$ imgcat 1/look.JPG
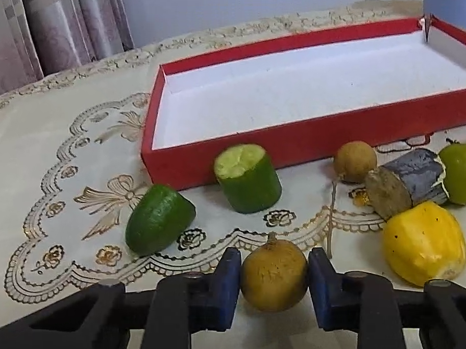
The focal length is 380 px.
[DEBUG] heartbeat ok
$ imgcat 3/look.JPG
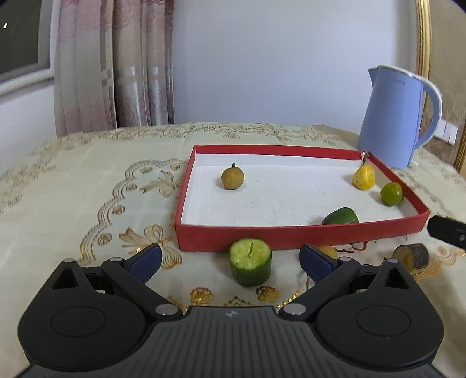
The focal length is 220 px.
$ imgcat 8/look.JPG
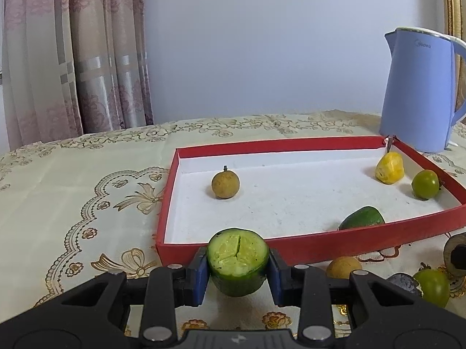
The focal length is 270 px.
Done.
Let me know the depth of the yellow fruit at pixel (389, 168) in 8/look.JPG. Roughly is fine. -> It's roughly 30 cm from the lens.
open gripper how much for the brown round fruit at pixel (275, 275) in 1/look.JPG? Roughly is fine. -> Maybe 3 cm.
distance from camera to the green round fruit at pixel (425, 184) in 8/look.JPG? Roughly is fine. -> About 27 cm from the camera.
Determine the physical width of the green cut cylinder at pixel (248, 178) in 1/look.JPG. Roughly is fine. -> Somewhere near 3 cm.
